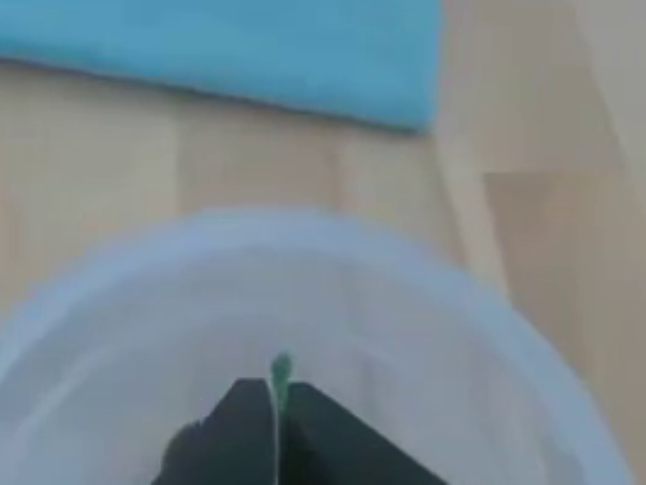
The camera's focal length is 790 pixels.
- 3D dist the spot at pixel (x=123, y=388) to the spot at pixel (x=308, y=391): 62 mm
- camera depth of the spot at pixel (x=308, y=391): 104 mm
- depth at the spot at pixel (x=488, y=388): 165 mm
